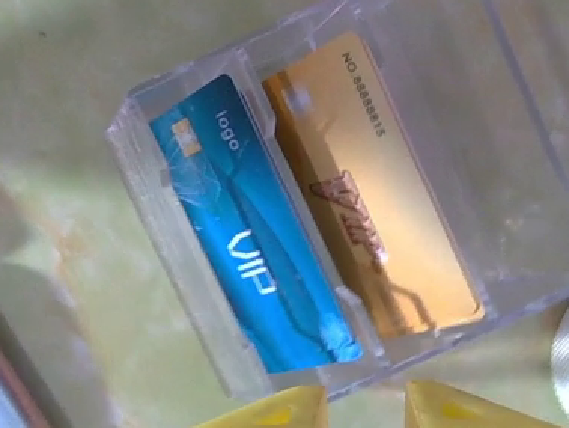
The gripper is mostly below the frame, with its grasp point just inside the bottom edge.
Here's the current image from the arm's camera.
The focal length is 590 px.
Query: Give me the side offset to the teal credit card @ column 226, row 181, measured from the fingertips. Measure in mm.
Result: 41 mm left
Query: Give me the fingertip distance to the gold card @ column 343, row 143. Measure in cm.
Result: 9.2 cm
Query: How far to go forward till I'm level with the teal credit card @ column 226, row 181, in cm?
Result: 9.1 cm
